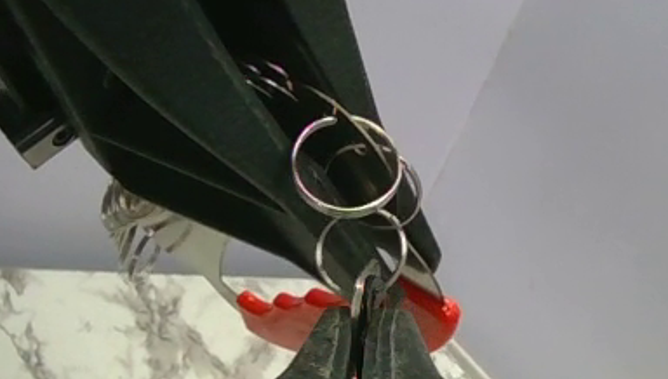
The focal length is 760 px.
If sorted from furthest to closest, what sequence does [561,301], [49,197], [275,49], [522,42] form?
[522,42] > [561,301] > [49,197] > [275,49]

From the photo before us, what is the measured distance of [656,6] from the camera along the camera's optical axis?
2.473 ft

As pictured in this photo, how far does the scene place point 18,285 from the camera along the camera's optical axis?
0.714m

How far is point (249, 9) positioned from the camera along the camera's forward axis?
0.156 metres

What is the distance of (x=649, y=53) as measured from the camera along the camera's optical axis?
0.757 meters

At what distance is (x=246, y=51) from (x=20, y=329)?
0.579 m

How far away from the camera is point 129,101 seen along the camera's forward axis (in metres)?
0.170

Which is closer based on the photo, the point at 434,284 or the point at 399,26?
the point at 434,284

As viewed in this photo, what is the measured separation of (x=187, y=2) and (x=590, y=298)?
2.428ft

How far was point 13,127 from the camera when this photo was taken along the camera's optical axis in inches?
7.21

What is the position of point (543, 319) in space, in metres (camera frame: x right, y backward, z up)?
(0.243, -0.845, -0.149)

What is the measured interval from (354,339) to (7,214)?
0.696m

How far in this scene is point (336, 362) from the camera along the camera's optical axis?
11.2cm

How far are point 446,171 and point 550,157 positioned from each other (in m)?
0.175

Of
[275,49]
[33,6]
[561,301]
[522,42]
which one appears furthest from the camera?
[522,42]

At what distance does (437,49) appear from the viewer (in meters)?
0.898

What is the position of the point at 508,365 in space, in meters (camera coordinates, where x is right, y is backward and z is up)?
(0.211, -0.881, -0.212)

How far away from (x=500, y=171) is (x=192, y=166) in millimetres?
784

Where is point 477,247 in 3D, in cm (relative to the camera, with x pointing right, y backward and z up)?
(18.3, -93.8, -7.4)

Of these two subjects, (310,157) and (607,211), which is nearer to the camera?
(310,157)

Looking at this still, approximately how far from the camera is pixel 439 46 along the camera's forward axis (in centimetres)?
89.4

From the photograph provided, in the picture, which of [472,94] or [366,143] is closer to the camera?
[366,143]

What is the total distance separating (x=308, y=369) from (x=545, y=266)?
0.782 m
